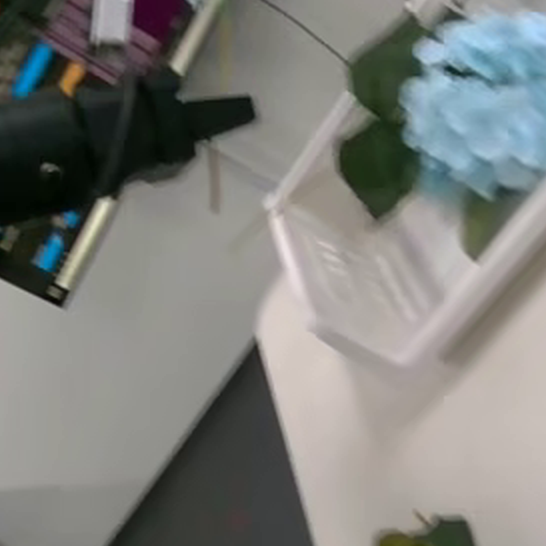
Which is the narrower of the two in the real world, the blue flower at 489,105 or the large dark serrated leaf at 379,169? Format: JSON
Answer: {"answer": "large dark serrated leaf"}
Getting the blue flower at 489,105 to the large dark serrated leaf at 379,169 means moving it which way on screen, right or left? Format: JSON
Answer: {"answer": "left"}
